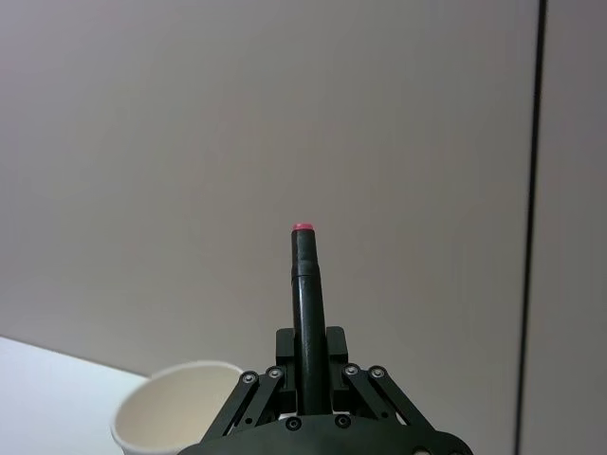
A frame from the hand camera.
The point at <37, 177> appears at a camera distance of 47.4 cm.
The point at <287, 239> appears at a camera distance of 33.2 cm.
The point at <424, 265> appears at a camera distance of 28.0 cm.
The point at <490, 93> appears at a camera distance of 23.4 cm.
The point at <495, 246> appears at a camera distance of 25.4 cm.
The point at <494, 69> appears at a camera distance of 23.0 cm.
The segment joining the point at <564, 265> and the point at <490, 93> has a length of 12.0 cm.
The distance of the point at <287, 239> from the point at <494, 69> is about 19.9 cm.
